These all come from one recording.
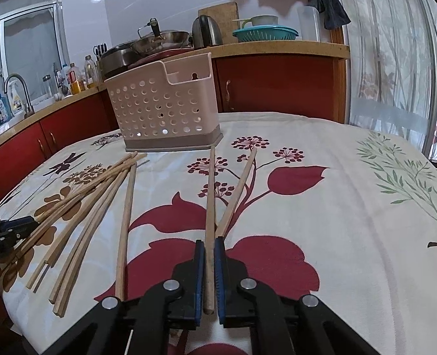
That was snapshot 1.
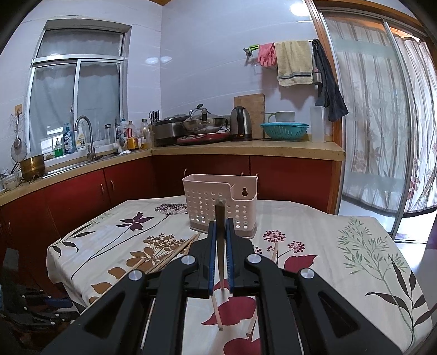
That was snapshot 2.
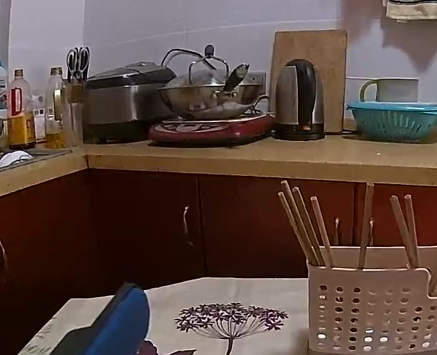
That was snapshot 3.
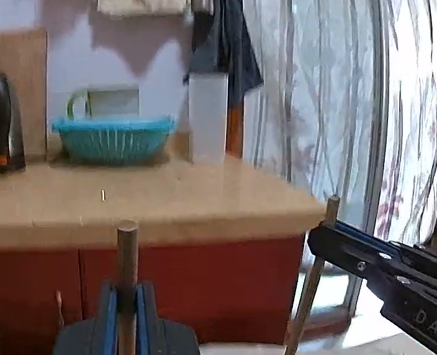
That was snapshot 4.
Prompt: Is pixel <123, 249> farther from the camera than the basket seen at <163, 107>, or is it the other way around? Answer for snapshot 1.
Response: The basket seen at <163, 107>.

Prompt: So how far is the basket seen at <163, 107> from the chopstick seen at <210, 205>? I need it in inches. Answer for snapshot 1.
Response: 7.0 inches.

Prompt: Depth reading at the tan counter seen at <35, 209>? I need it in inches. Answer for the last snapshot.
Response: 20.5 inches.

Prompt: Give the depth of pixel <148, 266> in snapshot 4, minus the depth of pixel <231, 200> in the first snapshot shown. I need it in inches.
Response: 14.2 inches.

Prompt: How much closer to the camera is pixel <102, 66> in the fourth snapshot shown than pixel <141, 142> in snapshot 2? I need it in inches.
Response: 13.8 inches.

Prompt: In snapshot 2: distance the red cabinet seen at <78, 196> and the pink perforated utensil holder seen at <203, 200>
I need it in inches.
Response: 31.0 inches.

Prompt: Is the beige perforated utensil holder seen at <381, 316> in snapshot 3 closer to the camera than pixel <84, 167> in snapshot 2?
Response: Yep.

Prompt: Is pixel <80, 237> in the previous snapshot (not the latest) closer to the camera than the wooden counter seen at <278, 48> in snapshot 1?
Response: Nope.

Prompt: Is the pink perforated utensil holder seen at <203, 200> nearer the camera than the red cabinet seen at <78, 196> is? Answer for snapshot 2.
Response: Yep.

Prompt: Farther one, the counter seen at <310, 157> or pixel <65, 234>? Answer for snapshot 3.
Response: Pixel <65, 234>.

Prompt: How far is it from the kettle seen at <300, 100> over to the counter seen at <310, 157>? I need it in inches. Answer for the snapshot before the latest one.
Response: 10.8 inches.

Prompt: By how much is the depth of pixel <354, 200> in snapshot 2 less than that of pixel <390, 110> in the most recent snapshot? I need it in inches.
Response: 16.9 inches.

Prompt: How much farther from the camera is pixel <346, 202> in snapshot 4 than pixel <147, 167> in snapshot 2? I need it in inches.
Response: 17.7 inches.

